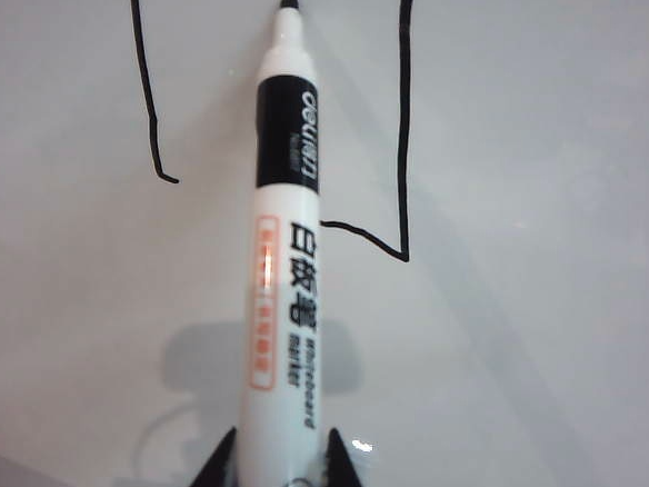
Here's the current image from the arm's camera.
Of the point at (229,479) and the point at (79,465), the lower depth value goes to the point at (229,479).
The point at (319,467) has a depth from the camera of 8.6 centimeters.
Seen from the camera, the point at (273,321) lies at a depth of 9.1 centimeters.
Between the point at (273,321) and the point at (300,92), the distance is 5.2 centimeters.
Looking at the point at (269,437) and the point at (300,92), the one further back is the point at (300,92).
